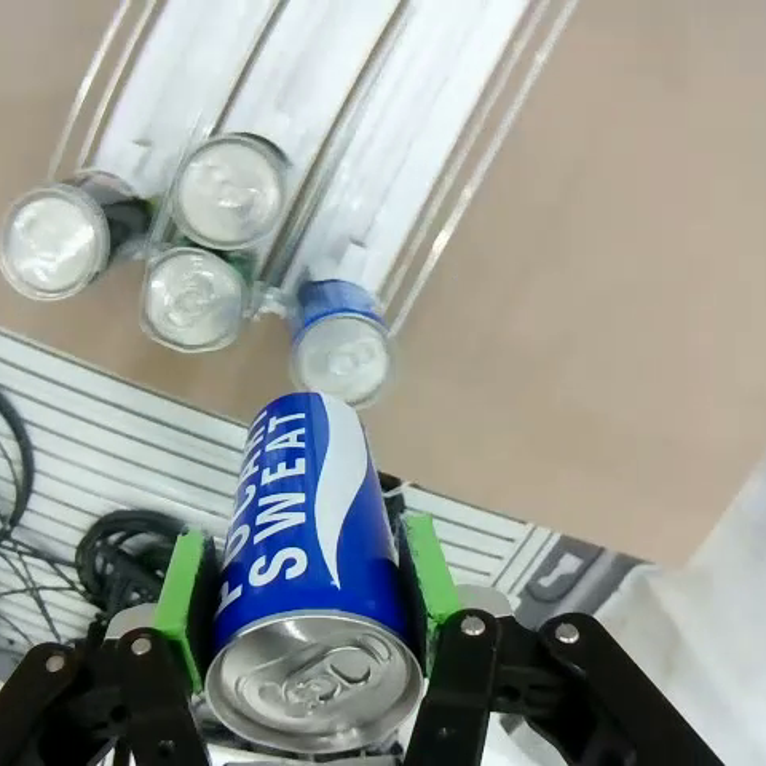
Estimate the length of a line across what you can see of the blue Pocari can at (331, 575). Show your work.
Actual size ≈ 4.1 cm
Endpoints: (224, 561), (398, 585)
Size in pixels = √((398 − 224)² + (585 − 561)²) = 176 px
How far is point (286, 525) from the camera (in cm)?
13.5
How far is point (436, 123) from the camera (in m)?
0.362
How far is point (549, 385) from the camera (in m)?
0.466
